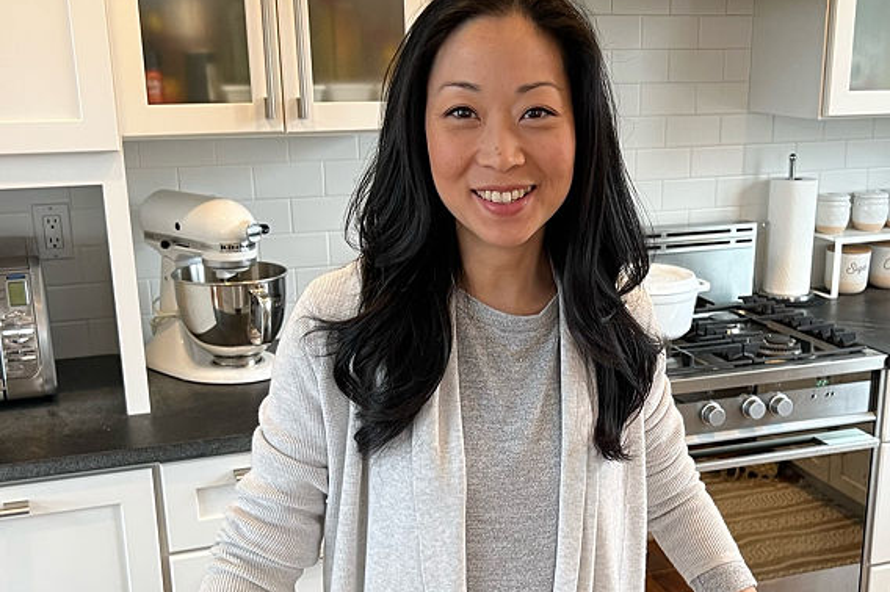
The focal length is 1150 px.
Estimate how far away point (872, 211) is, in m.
3.375
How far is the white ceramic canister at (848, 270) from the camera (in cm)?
337.3
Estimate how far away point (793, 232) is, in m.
3.254
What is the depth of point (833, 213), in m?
3.332
